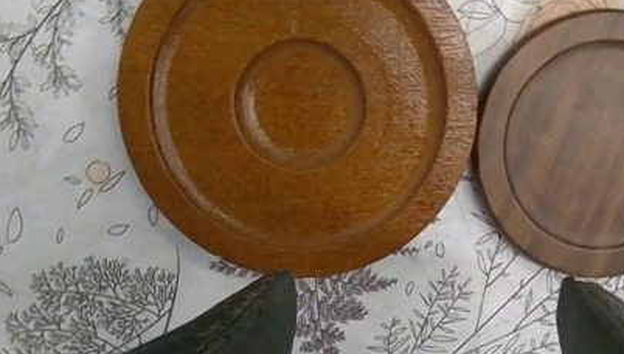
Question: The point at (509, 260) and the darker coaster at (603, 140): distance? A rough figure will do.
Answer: 5 cm

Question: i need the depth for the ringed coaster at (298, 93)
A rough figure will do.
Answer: 22 cm

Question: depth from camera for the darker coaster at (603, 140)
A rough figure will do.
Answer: 21 cm

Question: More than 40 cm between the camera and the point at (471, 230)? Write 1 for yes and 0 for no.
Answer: 0

